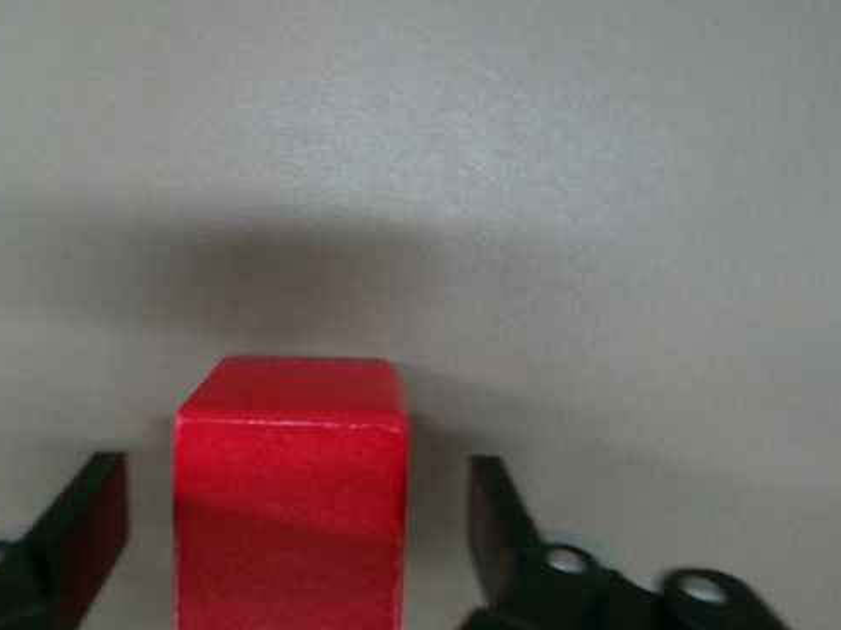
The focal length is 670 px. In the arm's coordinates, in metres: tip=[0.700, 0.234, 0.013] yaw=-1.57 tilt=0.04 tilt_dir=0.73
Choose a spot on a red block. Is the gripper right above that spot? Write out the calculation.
Red block: pixel (290, 484)
Where the gripper would land: (298, 476)
Gap right in the picture ~ 0.001 m
Gap up in the picture ~ 0.010 m
Picture right, in the arm's axes = (cos(yaw), sin(yaw)) = (cos(-1.57), sin(-1.57)) = (0.001, -1.000)
Picture up, in the arm's axes = (-sin(yaw), cos(yaw)) = (1.000, 0.001)
Move = gap right * picture right + gap up * picture up = 0.001 * (0.001, -1.000) + 0.010 * (1.000, 0.001) = (0.010, -0.001) m
Goal = tip + move = (0.700, 0.234) + (0.010, -0.001) = (0.710, 0.233) m
Distance to move = sqrt(0.010**2 + (-0.001)**2) = 0.010 m
Lined up (within 0.02 m)? 0.010 < 0.02, so yes
